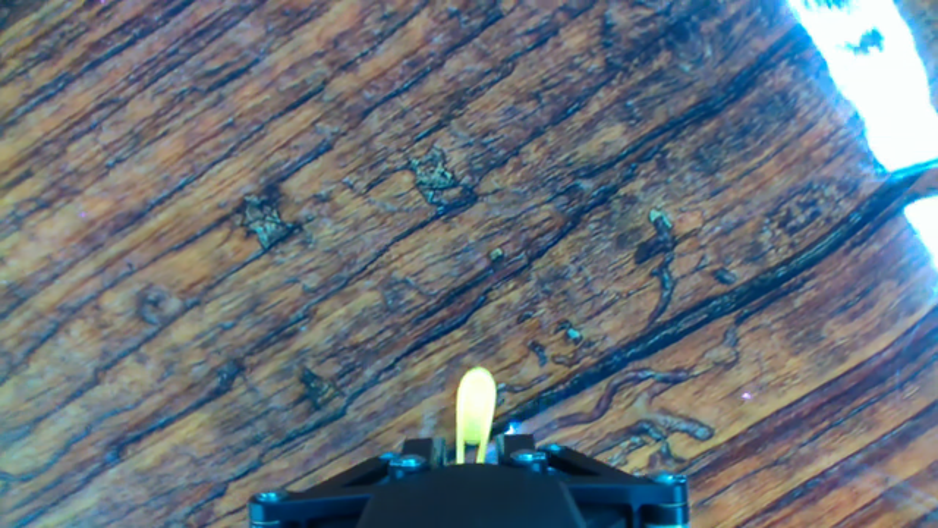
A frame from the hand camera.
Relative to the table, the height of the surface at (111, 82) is 0.0 cm.
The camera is 29.1 cm above the table.
